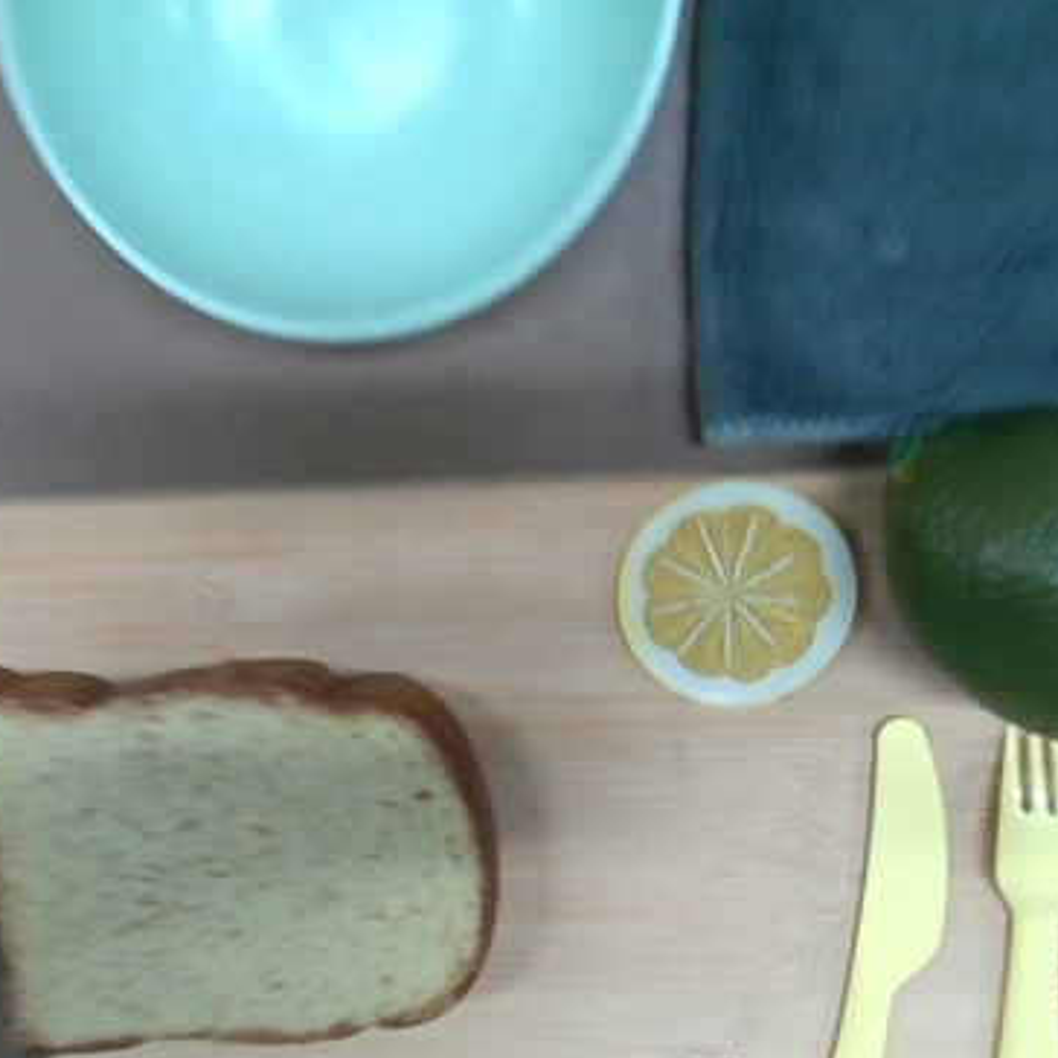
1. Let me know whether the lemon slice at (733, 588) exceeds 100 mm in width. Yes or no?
no
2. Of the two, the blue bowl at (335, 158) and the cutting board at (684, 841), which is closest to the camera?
the blue bowl
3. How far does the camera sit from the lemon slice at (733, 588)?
281 mm
